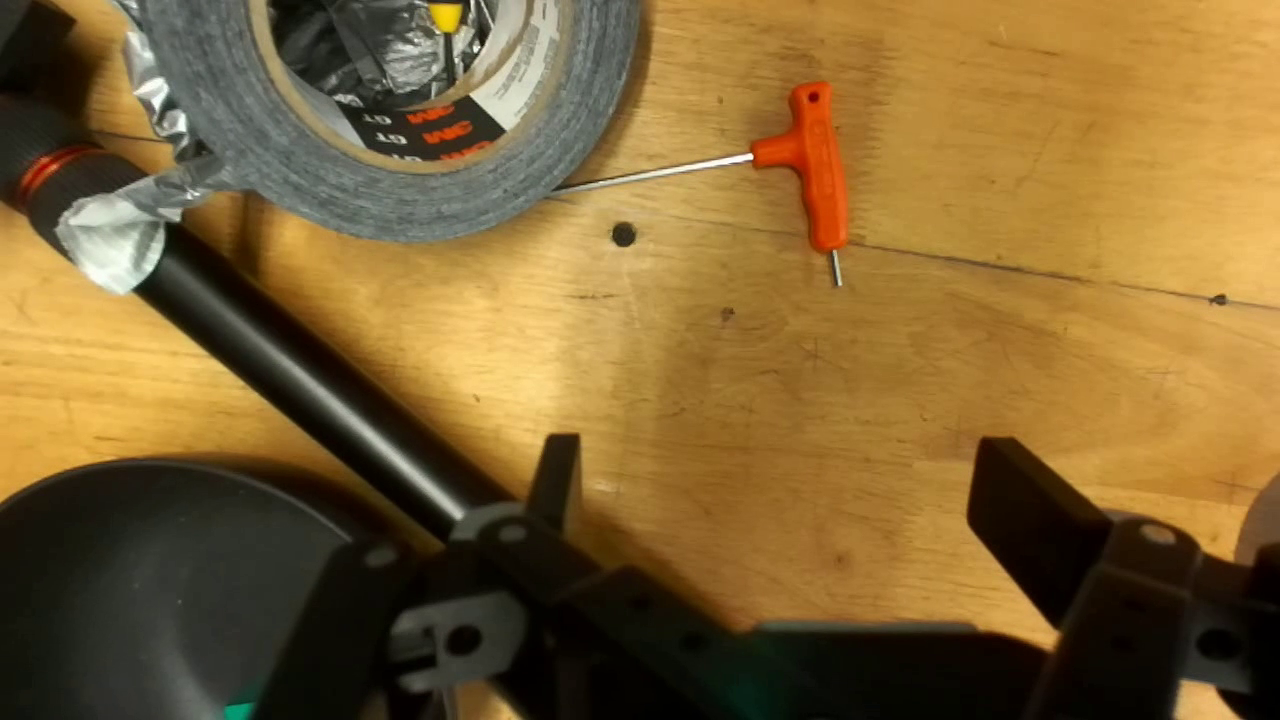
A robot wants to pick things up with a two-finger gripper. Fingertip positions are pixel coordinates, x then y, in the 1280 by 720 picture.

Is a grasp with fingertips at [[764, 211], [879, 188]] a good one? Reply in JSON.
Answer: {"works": true}

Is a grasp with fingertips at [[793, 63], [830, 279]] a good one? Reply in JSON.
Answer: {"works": true}

